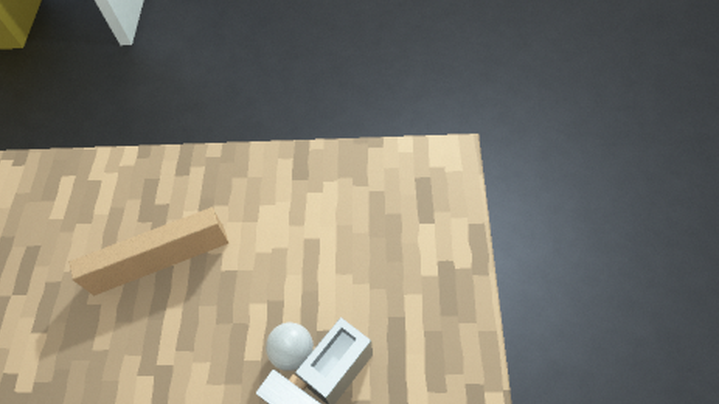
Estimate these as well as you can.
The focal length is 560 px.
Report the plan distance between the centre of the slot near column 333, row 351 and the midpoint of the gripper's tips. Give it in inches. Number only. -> 5.1
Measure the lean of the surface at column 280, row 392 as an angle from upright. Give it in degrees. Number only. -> 90
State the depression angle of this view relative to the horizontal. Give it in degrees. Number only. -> 60
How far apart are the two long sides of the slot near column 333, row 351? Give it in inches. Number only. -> 0.7
